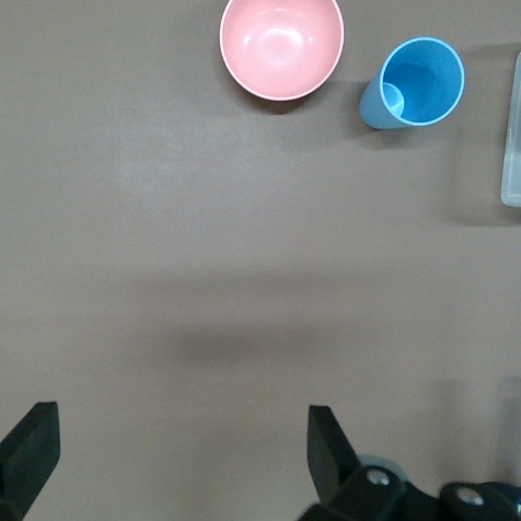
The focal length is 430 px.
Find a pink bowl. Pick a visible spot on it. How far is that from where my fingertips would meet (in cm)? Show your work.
Where the fingertips would meet: at (187, 414), depth ≈ 16.4 cm
Pink bowl: at (281, 42), depth ≈ 49.8 cm
Forward = object depth - fingertip depth = 49.8 - 16.4 = 33.4 cm
Right of the fingertips ≈ 9.0 cm
Down from the fingertips ≈ -31.7 cm
Straight-line distance = sqrt(forward^2 + right^2 + down^2) = sqrt(33.4^2 + 9.0^2 + (-31.7)^2) = 46.9 cm
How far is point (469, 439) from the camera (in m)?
0.571
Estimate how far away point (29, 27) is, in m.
0.512
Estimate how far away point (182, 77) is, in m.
0.516
